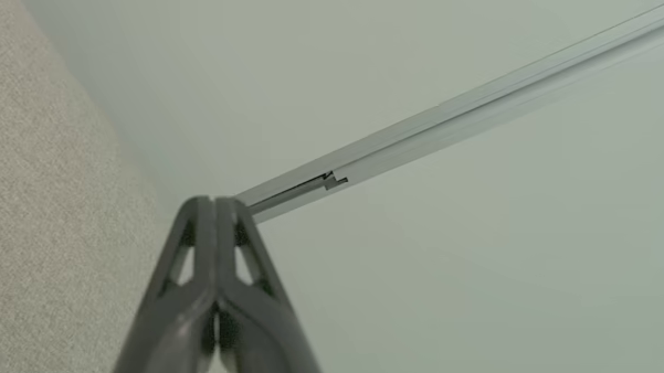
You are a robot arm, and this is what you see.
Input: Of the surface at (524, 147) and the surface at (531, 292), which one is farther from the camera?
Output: The surface at (531, 292).
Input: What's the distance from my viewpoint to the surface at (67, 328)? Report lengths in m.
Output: Approx. 0.26 meters.
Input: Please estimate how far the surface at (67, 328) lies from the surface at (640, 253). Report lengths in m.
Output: Approx. 0.82 meters.
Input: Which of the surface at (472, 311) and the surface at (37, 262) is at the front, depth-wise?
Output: The surface at (37, 262).
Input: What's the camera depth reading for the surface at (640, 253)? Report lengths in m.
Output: Approx. 0.86 meters.
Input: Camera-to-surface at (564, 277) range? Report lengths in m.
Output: Approx. 0.90 meters.
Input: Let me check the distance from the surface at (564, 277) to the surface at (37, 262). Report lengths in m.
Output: Approx. 0.81 meters.
